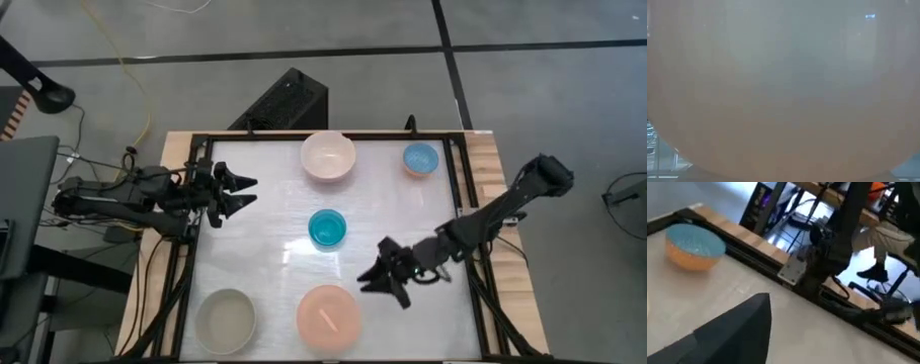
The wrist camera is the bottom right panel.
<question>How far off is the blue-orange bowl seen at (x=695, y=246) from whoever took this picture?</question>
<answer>0.639 meters.</answer>
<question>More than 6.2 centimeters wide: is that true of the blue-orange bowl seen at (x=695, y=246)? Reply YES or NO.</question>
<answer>YES.</answer>
